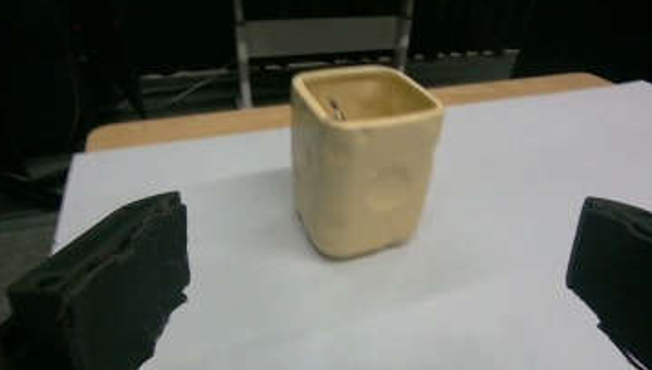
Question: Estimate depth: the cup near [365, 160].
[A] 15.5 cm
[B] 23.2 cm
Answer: [B] 23.2 cm

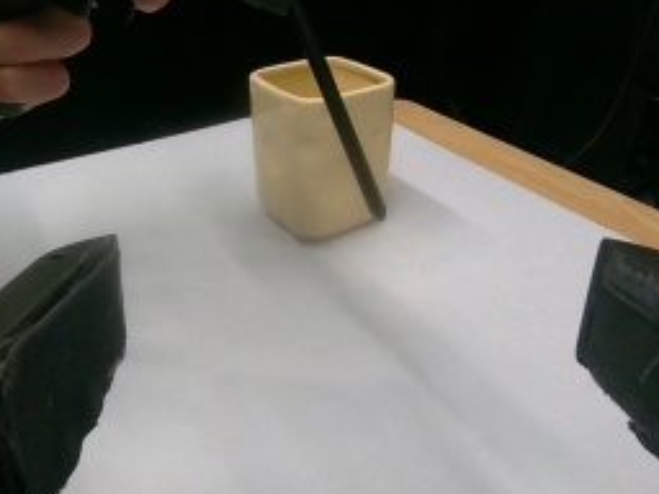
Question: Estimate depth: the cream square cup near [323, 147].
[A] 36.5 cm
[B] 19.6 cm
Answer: [A] 36.5 cm

